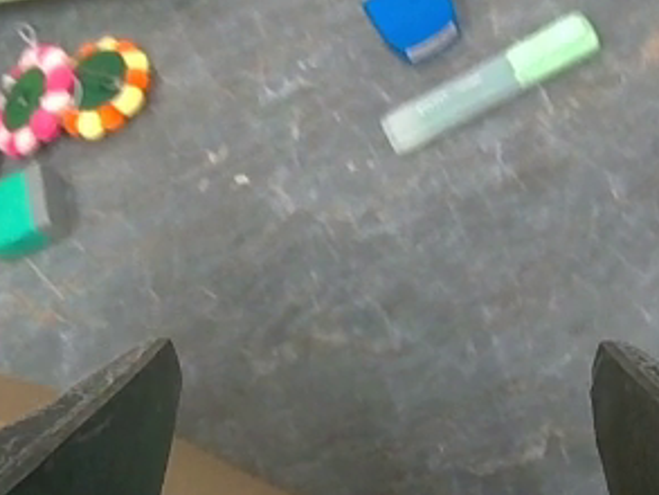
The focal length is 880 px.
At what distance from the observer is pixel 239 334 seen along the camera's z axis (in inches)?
18.11

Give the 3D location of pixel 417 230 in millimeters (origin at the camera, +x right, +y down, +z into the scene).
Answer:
(45, -9, 444)

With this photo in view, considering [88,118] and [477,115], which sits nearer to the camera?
[477,115]

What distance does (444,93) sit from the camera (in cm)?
44.9

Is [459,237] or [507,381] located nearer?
[507,381]

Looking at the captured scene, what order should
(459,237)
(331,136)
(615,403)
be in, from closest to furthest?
(615,403) → (459,237) → (331,136)

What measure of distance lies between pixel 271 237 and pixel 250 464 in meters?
0.118

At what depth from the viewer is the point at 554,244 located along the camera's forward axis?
1.365ft

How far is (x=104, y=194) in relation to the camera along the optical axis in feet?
1.712

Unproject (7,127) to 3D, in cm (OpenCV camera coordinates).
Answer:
(-19.3, -7.3, 54.5)

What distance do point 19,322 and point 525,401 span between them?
290mm

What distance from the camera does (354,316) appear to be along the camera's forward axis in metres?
0.441

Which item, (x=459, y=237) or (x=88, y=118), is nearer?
(x=459, y=237)

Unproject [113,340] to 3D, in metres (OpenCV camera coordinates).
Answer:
(-0.116, 0.050, 0.485)

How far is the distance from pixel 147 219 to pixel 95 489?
1.313 ft

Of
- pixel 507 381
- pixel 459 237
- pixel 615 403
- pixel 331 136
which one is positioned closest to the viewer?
pixel 615 403

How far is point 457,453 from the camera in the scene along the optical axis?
0.399 metres

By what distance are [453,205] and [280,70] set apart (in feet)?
0.452

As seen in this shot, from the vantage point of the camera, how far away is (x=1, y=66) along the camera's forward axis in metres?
0.587

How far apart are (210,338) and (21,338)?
11.9 centimetres

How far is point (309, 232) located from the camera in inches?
18.31

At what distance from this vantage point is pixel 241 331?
0.460m

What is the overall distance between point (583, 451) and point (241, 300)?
0.189m
